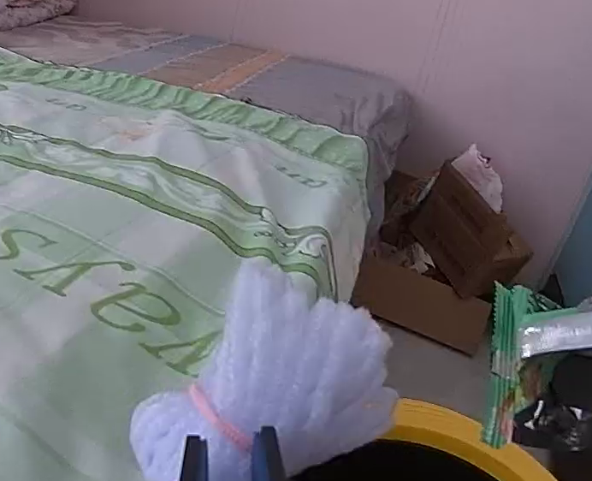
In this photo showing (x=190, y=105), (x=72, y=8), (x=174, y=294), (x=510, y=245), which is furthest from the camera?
(x=72, y=8)

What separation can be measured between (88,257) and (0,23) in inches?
51.74

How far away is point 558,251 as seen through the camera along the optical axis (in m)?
1.602

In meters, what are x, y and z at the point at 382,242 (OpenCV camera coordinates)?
(0.253, 0.003, 1.526)

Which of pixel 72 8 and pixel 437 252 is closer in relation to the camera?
pixel 437 252

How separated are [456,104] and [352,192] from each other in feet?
3.362

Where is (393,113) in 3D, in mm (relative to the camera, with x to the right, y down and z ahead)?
(228, -297, 1188)

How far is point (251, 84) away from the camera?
42.91 inches

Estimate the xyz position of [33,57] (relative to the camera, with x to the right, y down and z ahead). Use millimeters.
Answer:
(-560, -428, 1017)

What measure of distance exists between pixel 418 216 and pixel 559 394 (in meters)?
1.318

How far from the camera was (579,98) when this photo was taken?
1.399 m

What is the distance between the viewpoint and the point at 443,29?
4.757ft

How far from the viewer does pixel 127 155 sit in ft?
1.856

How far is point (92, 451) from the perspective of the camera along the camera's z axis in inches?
9.43

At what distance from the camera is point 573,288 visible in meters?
1.387

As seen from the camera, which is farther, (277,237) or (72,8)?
(72,8)

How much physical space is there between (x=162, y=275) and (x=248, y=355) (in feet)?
0.884

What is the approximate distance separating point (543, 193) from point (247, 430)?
5.405 ft

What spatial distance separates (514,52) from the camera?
141.0 centimetres

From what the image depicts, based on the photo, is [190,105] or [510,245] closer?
[190,105]

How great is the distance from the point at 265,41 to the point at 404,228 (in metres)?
0.730

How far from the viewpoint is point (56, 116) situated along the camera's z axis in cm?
65.7

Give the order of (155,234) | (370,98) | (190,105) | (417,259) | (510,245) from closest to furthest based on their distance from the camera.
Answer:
1. (155,234)
2. (190,105)
3. (370,98)
4. (510,245)
5. (417,259)
